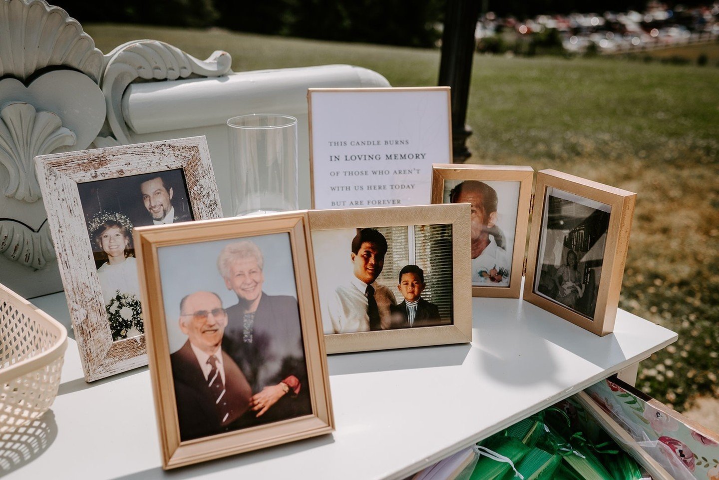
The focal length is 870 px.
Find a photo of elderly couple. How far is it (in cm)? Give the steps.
Location: (233, 334)
Endpoints: (225, 240), (242, 427)
Span in pixels = √((242 - 225)² + (427 - 240)²) = 188 px
True span ≈ 19.0 cm
Distance from the camera = focal length × true span / span in pixels = 870 × 19.0 / 188 = 87.9 cm
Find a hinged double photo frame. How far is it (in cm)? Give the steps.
Location: (555, 238)
Endpoints: (433, 168), (620, 285)
Span in pixels = √((620 - 433)² + (285 - 168)²) = 221 px
True span ≈ 28.6 cm
Distance from the camera = focal length × true span / span in pixels = 870 × 28.6 / 221 = 112.6 cm
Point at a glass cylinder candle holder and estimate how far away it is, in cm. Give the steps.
Location: (263, 163)
Endpoints: (262, 114), (263, 213)
Span in pixels = √((263 - 262)² + (213 - 114)²) = 99 px
True span ≈ 13.2 cm
Distance from the camera = focal length × true span / span in pixels = 870 × 13.2 / 99 = 116.0 cm
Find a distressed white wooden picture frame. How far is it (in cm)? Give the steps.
Location: (80, 242)
Endpoints: (86, 380), (140, 143)
Span in pixels = √((140 - 86)² + (380 - 143)²) = 243 px
True span ≈ 27.1 cm
Distance from the camera = focal length × true span / span in pixels = 870 × 27.1 / 243 = 97.0 cm
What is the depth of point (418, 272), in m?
1.029
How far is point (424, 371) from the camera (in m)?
0.999
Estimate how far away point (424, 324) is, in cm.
103.8
